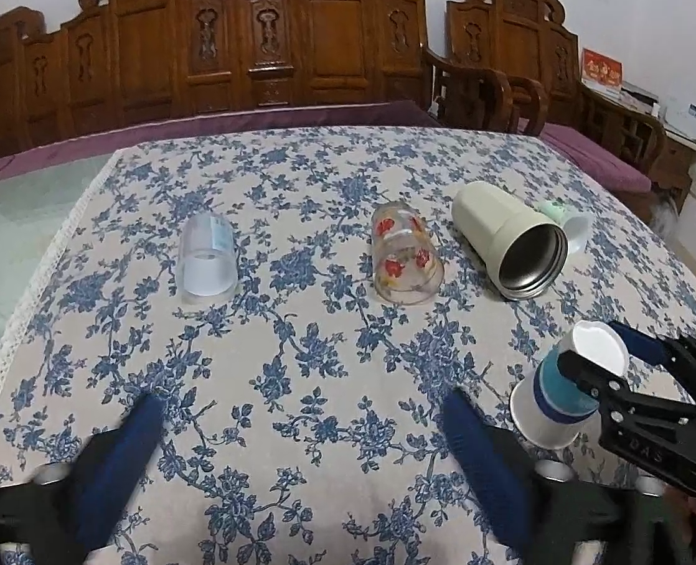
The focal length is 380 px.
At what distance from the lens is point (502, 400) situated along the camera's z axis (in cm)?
28.7

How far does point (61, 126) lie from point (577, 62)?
7.462 ft

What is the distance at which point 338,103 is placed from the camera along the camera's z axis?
131.0 centimetres

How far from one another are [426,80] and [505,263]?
1.183m

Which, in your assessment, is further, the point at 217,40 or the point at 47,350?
the point at 217,40

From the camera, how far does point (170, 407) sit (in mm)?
260

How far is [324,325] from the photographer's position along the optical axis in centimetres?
33.8

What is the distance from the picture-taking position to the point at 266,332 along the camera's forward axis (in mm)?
328

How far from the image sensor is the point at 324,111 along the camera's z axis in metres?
1.211

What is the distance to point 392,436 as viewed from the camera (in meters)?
0.260

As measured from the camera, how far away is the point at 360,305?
0.361 metres

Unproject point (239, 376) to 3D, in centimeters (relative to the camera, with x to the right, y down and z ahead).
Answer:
(-8.5, 7.5, 28.9)

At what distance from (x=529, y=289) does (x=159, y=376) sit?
14.70 inches

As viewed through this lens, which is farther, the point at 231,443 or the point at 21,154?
the point at 21,154

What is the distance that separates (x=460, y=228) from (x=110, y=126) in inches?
53.36

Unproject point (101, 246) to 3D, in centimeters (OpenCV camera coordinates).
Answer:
(-30.7, -4.8, 40.9)

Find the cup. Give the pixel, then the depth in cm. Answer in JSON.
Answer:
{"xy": [563, 396], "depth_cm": 22.5}

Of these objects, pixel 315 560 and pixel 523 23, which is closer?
pixel 315 560
